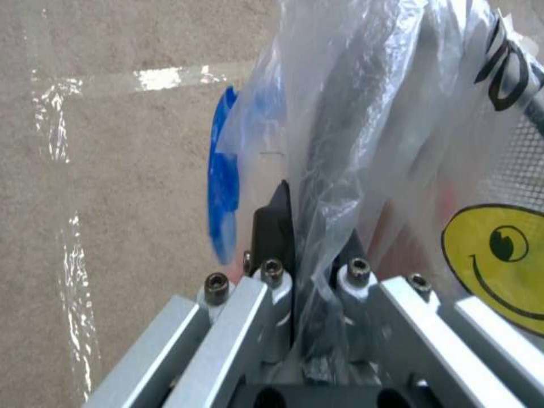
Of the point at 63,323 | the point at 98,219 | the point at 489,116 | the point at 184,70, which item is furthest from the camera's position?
the point at 184,70

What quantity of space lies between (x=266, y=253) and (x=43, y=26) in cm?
69.1

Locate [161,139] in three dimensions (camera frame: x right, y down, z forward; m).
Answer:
(-0.222, -0.093, 0.549)

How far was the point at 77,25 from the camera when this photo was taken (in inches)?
22.46

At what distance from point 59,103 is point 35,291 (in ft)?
0.865

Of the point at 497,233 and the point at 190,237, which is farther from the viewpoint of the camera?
the point at 190,237

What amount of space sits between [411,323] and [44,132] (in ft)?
2.015

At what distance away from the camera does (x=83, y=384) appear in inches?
15.26

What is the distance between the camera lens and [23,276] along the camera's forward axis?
1.331ft

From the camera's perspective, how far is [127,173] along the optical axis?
0.510 m

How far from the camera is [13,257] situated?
409 millimetres

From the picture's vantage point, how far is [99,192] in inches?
19.00

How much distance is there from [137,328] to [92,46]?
0.445 metres

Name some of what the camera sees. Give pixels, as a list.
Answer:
- bag (363, 113)

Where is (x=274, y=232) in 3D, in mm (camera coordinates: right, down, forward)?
(1, 9, 109)

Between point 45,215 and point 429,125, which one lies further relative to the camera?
point 45,215

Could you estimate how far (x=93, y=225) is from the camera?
1.514 ft

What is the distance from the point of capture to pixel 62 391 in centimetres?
37.8
